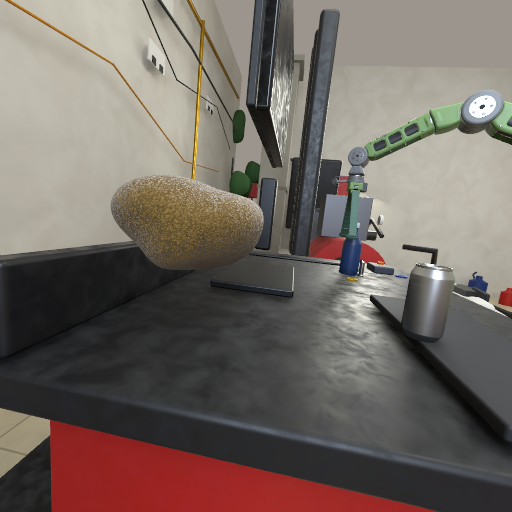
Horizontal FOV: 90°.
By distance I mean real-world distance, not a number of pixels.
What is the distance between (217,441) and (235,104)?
629.3cm

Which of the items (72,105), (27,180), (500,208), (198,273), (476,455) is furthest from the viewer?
(500,208)

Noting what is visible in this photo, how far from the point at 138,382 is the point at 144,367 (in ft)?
0.10

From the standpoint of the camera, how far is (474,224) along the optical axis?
5010 millimetres

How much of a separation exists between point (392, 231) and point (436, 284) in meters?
5.52

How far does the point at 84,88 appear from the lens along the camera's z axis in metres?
1.80

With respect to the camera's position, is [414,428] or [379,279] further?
[379,279]

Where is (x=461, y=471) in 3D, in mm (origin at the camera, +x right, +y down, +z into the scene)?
(177, 185, 219)

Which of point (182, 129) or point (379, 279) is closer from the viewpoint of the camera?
point (379, 279)

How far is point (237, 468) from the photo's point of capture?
1.011 ft

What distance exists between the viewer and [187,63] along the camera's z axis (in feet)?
10.53

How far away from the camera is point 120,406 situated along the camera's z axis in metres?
0.26

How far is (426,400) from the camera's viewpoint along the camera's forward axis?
1.000 feet

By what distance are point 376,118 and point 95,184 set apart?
5.21 metres

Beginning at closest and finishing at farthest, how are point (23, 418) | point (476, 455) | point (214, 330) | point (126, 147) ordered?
point (476, 455) < point (214, 330) < point (23, 418) < point (126, 147)

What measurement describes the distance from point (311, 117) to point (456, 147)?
4.92 metres

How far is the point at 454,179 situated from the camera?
4.96 meters

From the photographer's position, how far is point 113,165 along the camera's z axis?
216.0 centimetres

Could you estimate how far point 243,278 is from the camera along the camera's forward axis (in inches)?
28.32

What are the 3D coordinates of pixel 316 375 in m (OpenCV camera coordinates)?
(0.079, 0.156, 0.333)

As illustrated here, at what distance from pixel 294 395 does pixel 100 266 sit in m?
0.36

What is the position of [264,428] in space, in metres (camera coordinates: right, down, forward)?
(0.008, 0.165, 0.243)
